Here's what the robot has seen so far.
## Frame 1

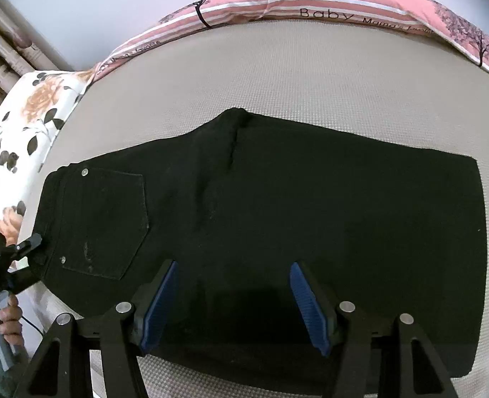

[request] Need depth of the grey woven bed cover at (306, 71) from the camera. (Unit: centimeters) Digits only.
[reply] 22.9
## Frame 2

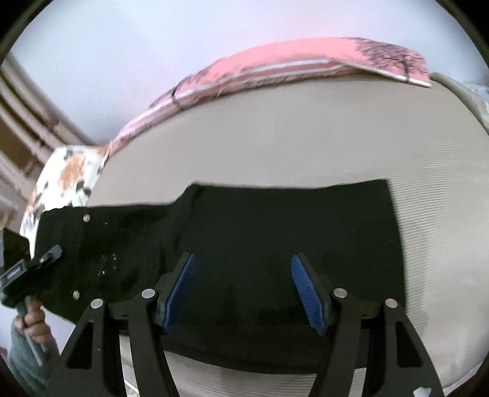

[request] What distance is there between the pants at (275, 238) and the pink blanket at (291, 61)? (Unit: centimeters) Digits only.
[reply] 34.3
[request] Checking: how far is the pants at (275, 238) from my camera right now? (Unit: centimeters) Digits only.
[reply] 19.8
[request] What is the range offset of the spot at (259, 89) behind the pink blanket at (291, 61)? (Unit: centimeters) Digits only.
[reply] 7.8
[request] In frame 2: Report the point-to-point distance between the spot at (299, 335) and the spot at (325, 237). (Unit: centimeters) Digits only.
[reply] 10.0
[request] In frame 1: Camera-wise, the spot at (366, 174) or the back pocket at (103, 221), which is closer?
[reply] spot at (366, 174)
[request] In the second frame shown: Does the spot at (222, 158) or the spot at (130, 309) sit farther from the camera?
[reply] spot at (222, 158)
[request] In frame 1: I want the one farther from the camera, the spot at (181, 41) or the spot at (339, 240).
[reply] spot at (181, 41)
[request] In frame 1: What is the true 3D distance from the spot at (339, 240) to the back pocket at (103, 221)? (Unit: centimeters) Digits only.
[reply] 22.7
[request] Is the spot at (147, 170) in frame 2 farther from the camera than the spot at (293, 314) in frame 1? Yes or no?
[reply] yes
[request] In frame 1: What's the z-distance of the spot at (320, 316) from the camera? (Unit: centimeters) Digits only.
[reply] 7.1
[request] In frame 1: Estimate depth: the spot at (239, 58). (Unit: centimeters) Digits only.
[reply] 27.4
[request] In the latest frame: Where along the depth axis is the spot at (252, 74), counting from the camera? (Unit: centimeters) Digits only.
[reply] 32.7
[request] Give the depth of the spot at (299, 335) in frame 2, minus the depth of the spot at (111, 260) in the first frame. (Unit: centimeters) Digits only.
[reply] -4.1
